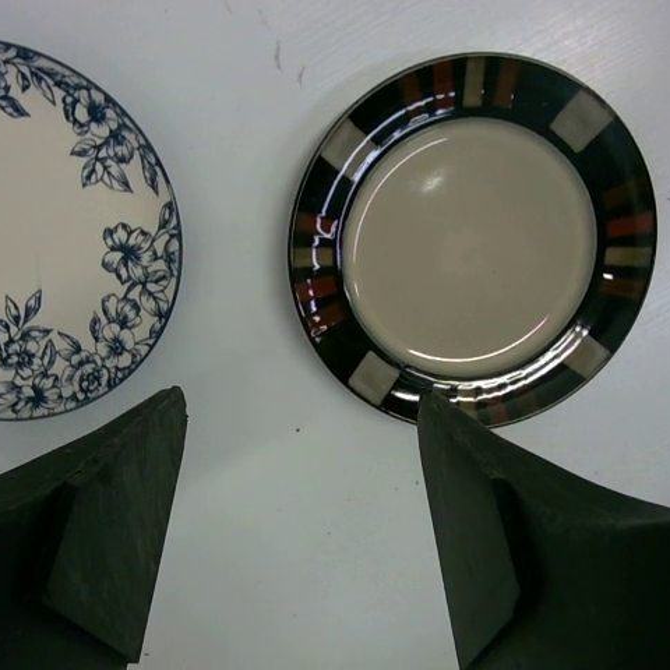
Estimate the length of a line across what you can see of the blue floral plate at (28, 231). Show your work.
True size ≈ 21.2 cm
Edge pixels: (27, 49), (27, 418)
Size in pixels = 418 − 49 = 369 px
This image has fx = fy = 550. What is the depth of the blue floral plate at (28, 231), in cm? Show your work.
Depth = focal length × true size ÷ size in pixels = 550 × 21.2 ÷ 369 = 31.6 cm
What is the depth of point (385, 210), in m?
0.336
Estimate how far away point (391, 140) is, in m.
0.319
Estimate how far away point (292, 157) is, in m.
0.331
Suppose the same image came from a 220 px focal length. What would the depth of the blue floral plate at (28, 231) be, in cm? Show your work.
Depth = focal length × true size ÷ size in pixels = 220 × 21.2 ÷ 369 = 12.6 cm
